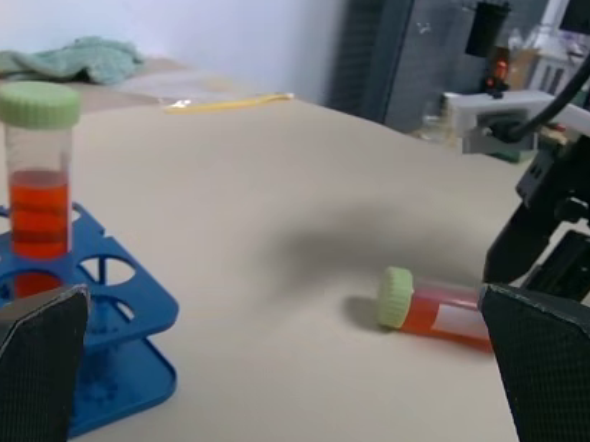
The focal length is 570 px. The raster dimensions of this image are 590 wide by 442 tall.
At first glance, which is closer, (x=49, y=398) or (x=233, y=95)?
(x=49, y=398)

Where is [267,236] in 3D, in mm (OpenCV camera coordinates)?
(-20, 11, 406)

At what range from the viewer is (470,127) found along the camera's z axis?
0.300 metres

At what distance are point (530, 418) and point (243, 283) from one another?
263 millimetres

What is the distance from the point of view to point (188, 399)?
0.246 m

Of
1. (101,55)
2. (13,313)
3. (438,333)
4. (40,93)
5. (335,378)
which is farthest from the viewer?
(101,55)

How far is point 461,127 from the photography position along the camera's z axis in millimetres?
300

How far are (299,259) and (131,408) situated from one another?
0.583ft

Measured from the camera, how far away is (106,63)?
0.732 meters

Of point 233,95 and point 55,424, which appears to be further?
point 233,95

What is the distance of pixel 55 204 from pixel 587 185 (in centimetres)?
25.9

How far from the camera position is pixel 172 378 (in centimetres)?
25.0

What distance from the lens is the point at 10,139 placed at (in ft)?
0.733

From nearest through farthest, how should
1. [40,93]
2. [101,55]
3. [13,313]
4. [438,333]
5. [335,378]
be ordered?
[13,313] < [40,93] < [335,378] < [438,333] < [101,55]

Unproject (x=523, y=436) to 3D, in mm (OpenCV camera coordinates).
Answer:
(35, 34, 91)

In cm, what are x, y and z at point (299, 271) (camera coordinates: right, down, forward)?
(0.2, 3.3, 36.8)

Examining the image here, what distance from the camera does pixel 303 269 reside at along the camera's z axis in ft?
1.218

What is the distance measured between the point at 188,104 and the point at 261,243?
358 millimetres

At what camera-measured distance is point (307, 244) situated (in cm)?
40.5

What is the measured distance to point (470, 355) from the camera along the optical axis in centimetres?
31.8

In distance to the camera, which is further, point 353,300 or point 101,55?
point 101,55

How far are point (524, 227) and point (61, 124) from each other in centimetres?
24.5

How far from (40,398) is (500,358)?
74mm
